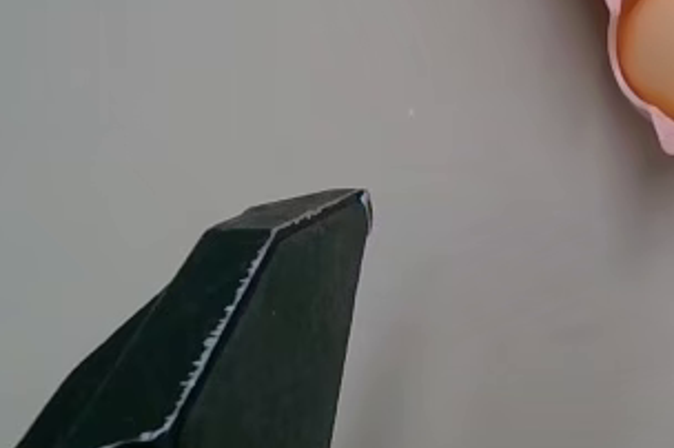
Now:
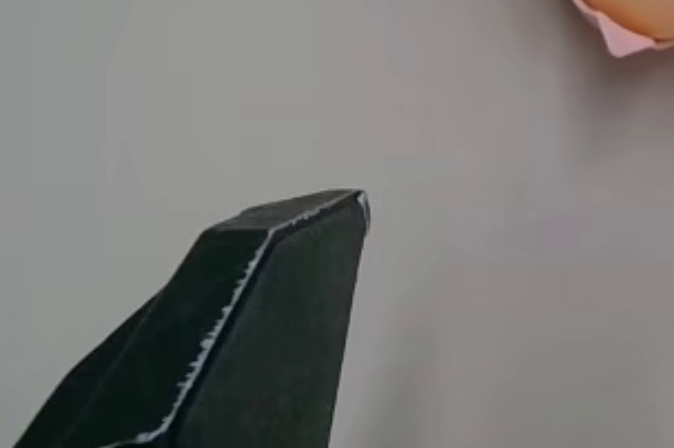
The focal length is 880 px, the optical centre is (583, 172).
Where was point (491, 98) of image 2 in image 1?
[534, 191]
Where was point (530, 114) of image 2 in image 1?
[575, 207]
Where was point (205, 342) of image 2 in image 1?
on the gripper
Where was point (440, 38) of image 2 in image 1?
[481, 126]
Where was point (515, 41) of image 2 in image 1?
[559, 128]
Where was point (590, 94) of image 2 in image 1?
[637, 185]
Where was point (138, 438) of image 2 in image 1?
on the gripper
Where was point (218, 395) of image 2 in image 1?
on the gripper
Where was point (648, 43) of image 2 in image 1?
out of view
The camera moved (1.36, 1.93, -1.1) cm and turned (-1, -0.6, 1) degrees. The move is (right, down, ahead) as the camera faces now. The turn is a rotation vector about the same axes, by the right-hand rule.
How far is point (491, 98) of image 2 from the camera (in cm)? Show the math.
Same point in image 1: (534, 191)
Lens distortion: small
Without the rotation = (534, 191) rotated by (1, 0.6, -1) degrees = (543, 176)
Shift in y = 176 - 98 = 78 px
Pixels from centre = 176 - 172 = 4 px
Depth = (focal length × move down - pixels from centre × move ahead) / shift = (880 × 1.93 - 4 × (-1.1)) / 78 = (1698.4 - (-4.4)) / 78 = 1702.8 / 78 = 21.8 cm
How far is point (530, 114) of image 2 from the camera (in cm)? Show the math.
Same point in image 1: (575, 207)
Lens distortion: small
Without the rotation = (575, 207) rotated by (1, 0.6, -1) degrees = (585, 192)
Shift in y = 192 - 114 = 78 px
Pixels from centre = 192 - 172 = 20 px
Depth = (focal length × move down - pixels from centre × move ahead) / shift = (880 × 1.93 - 20 × (-1.1)) / 78 = (1698.4 - (-22)) / 78 = 1720.4 / 78 = 22.1 cm
